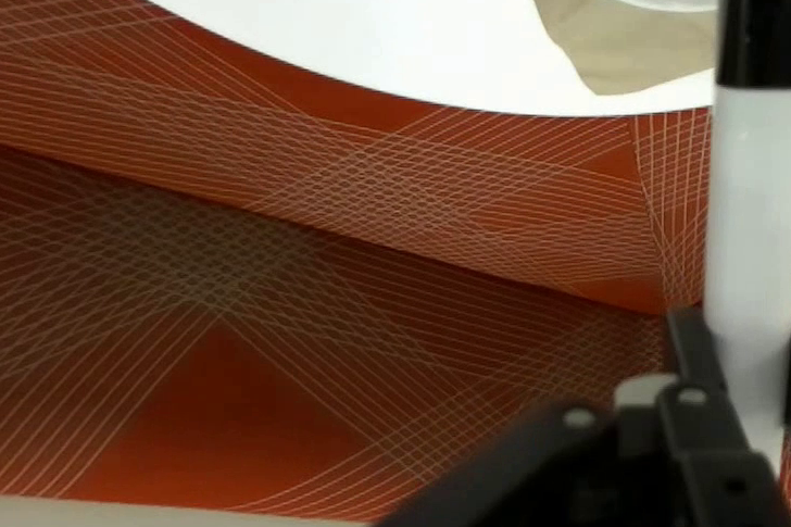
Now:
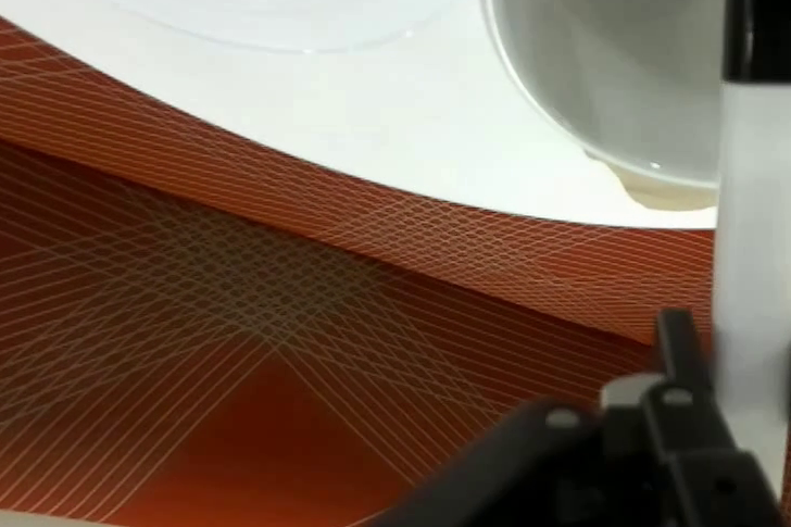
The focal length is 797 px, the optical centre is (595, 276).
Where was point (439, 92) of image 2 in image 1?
out of view
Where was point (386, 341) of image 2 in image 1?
[327, 304]
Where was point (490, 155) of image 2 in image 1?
[464, 50]
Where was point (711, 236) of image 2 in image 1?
[629, 178]
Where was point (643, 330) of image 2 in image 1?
[571, 281]
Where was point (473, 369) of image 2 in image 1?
[414, 326]
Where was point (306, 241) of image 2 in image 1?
[240, 212]
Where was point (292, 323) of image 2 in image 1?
[234, 291]
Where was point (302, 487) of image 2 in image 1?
[260, 446]
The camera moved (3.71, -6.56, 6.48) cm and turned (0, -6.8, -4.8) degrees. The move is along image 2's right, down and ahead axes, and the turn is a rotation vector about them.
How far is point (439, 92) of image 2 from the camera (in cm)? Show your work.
Same point in image 1: out of view, so can't triangulate
Depth by eye ≈ 31.2 cm
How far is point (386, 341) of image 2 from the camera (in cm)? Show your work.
Same point in image 1: (327, 304)
Lens distortion: small
Corrected for the turn = (327, 304) rotated by (0, 6.8, 4.8) degrees = (427, 285)
Disparity in y = 285 − 341 = -56 px
Pixels from centre = 285 − 276 = 9 px
Depth = (focal length × move down − pixels from centre × move ahead) ÷ disparity = (797 × (-6.56) − 9 × 6.48) ÷ (-56) = (-5228.32 − 58.32) ÷ (-56) = -5286.64 ÷ (-56) = 94.4 cm
